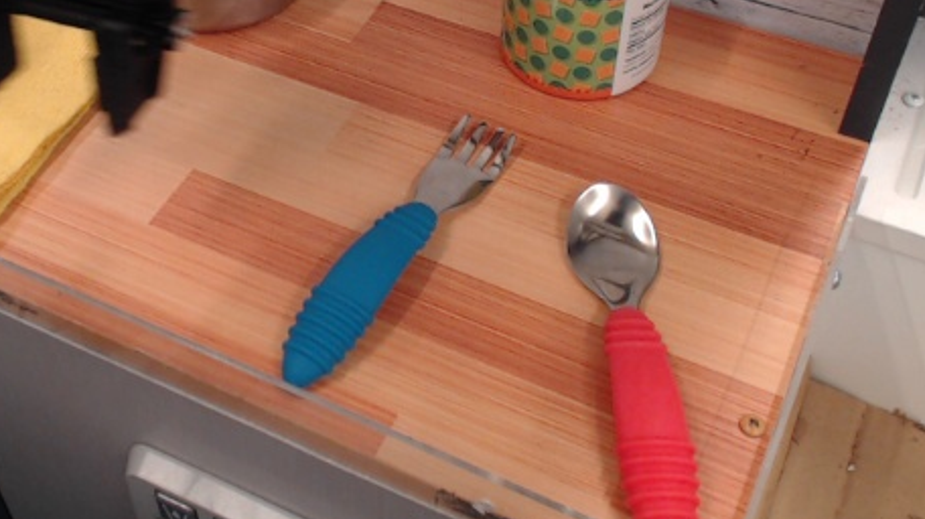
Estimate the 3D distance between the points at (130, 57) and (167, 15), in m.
0.018
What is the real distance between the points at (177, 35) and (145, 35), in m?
0.011
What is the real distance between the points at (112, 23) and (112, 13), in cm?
0.4
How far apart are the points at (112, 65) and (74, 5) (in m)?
0.024
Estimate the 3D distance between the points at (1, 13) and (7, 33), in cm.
1.0
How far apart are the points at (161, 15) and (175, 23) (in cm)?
0.5
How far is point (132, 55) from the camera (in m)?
0.393
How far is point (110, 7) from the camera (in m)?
0.390
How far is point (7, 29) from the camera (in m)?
0.438
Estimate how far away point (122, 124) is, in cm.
41.6
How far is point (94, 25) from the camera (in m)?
0.389
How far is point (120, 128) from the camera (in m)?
0.418
